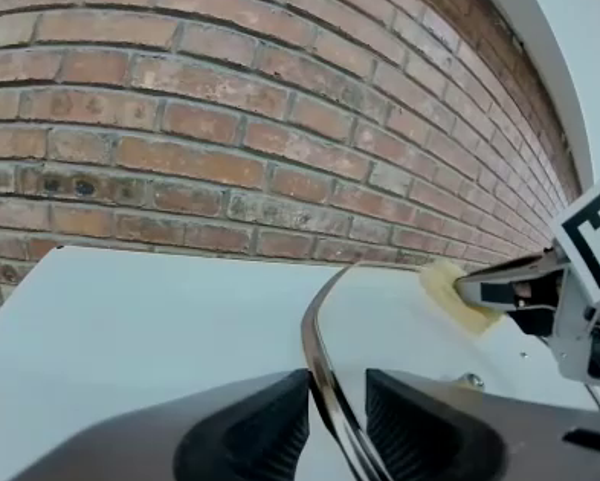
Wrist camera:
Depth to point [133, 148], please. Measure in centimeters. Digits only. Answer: 30.6
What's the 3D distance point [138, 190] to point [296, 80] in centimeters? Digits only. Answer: 29.9
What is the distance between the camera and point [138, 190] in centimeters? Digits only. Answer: 33.1
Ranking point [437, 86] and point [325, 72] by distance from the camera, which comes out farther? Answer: point [437, 86]
